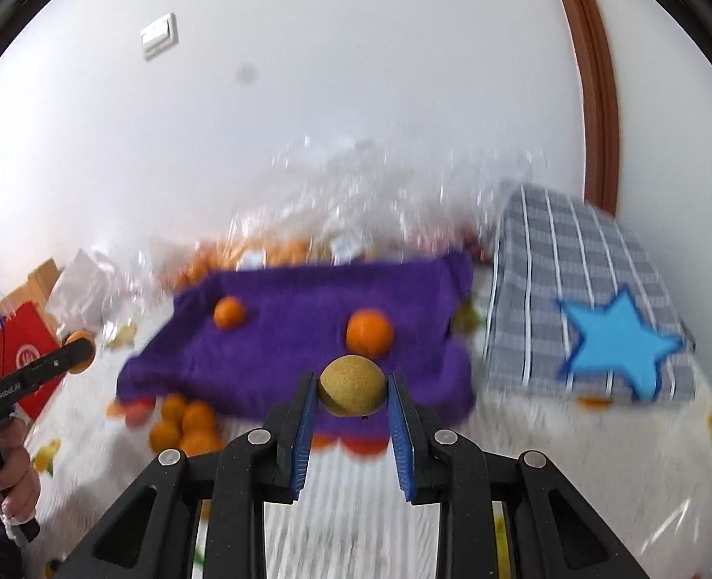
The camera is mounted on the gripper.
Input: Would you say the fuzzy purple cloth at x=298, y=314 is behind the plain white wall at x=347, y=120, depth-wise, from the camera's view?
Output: no
